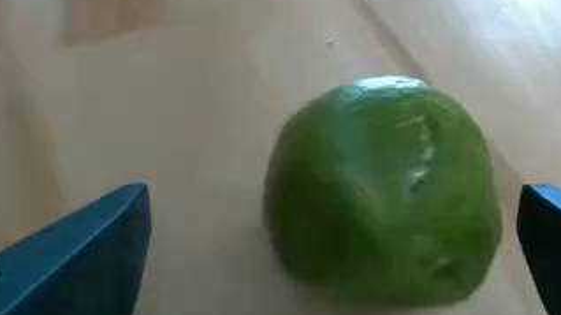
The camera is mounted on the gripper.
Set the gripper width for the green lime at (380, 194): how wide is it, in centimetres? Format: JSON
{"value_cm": 4}
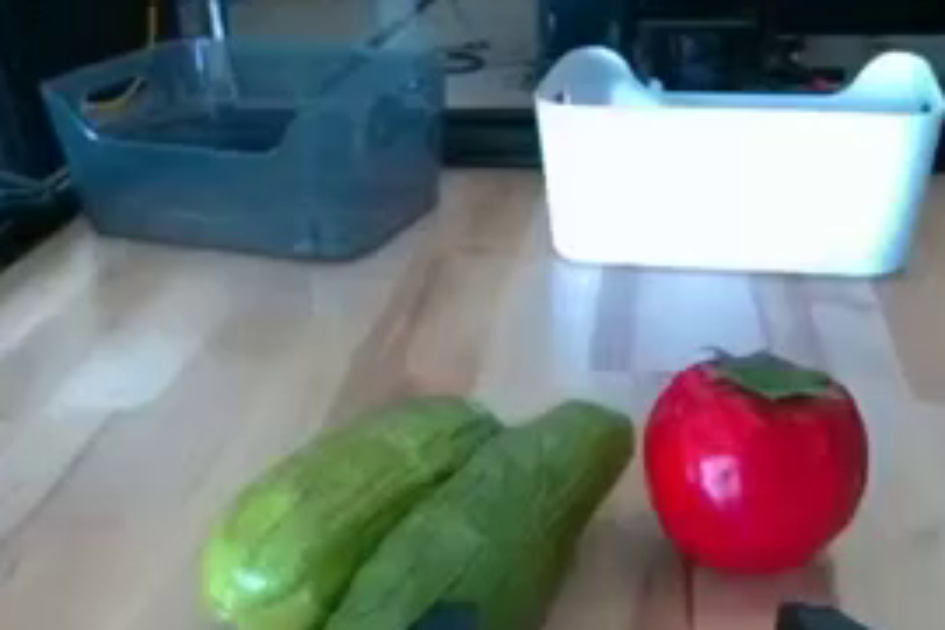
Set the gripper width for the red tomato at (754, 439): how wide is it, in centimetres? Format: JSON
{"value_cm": 6}
